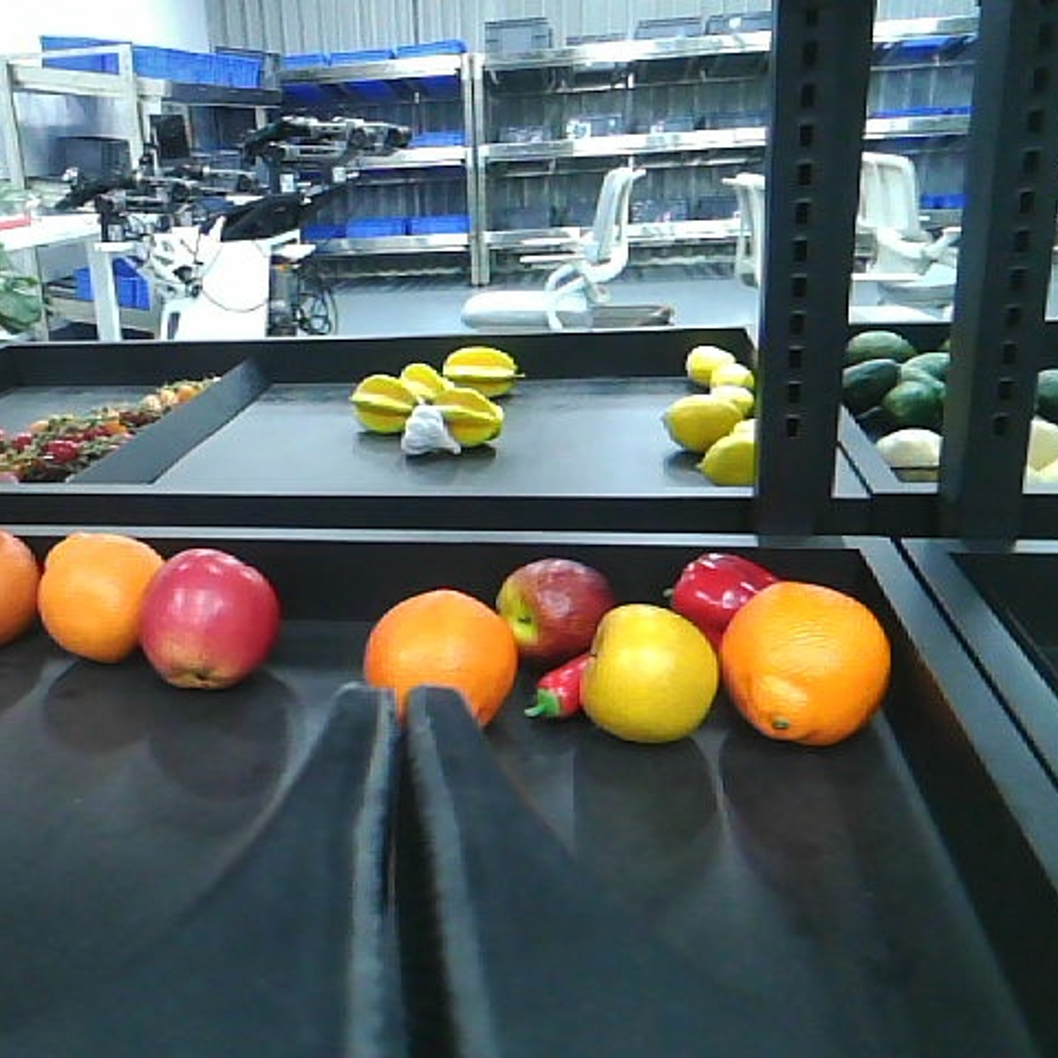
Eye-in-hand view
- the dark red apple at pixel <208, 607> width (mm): 92
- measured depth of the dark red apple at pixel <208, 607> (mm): 724
